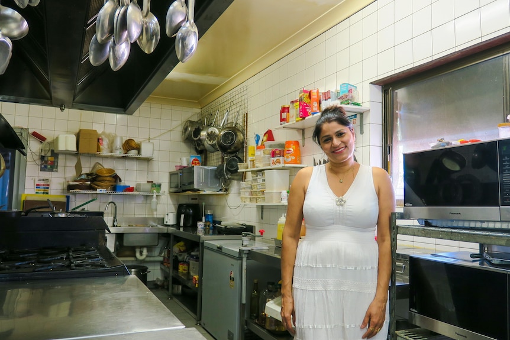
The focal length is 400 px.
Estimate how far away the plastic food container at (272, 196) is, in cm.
347.1
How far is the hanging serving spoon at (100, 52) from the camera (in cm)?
122.5
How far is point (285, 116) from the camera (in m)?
3.383
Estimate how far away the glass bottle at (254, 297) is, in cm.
311.1
